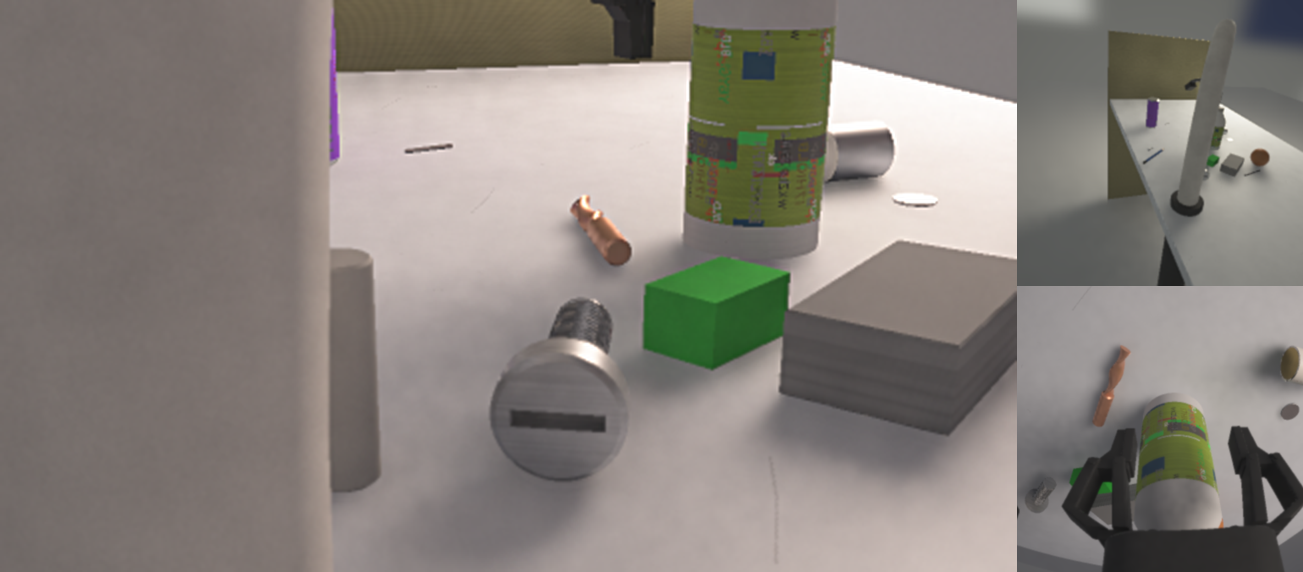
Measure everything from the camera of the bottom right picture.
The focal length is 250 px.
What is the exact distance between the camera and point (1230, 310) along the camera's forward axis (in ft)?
0.59

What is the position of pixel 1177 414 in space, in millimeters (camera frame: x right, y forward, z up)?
(15, 211, 13)

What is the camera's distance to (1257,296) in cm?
17.0

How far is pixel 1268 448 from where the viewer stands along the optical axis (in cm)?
28.7

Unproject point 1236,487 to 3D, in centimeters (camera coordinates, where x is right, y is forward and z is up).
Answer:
(11.2, 34.3, -8.7)

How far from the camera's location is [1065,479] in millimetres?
336

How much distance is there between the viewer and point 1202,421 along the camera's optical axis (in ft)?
0.73

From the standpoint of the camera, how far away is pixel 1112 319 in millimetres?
188

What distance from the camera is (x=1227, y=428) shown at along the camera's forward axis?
0.27 meters

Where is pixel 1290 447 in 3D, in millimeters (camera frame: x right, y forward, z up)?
(168, 287, -24)

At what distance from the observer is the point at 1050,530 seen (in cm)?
47.0

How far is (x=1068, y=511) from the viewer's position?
112mm

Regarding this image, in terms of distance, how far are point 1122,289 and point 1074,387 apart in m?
0.11
